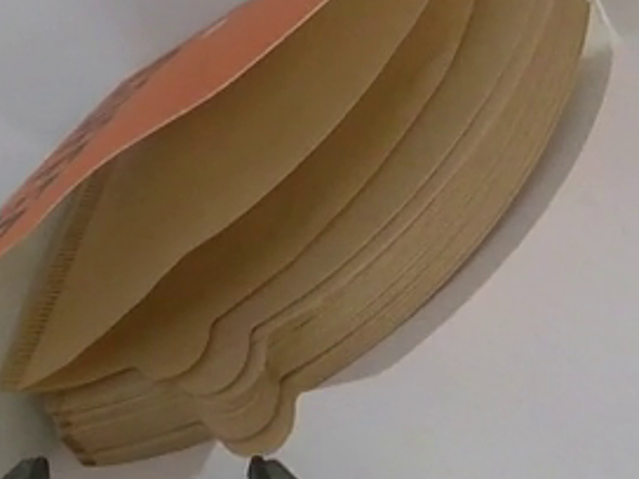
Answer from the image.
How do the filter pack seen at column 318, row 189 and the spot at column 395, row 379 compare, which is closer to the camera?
the filter pack seen at column 318, row 189
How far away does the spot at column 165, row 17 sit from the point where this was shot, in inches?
10.9 inches
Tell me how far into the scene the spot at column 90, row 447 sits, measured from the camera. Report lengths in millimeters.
208 millimeters
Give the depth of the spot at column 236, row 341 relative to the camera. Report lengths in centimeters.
19.2 centimeters
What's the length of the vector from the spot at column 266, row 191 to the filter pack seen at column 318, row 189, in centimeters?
1.5 centimeters
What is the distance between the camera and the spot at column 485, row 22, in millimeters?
216 millimeters
